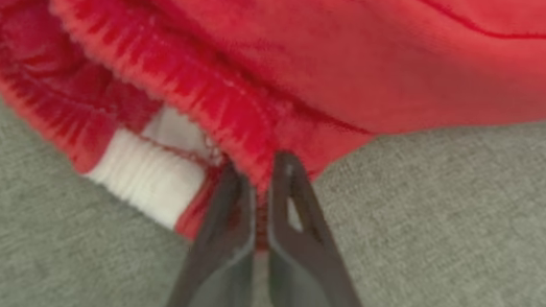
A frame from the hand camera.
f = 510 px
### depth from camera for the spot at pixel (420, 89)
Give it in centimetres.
Approximately 10.4 centimetres.

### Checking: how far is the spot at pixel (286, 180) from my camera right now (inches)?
Approximately 3.6 inches.

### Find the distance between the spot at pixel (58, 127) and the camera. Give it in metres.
Approximately 0.096 metres.

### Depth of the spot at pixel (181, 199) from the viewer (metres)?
Approximately 0.098 metres.

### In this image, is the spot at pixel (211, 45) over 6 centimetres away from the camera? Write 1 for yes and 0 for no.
1

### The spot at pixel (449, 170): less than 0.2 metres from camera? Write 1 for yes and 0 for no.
1

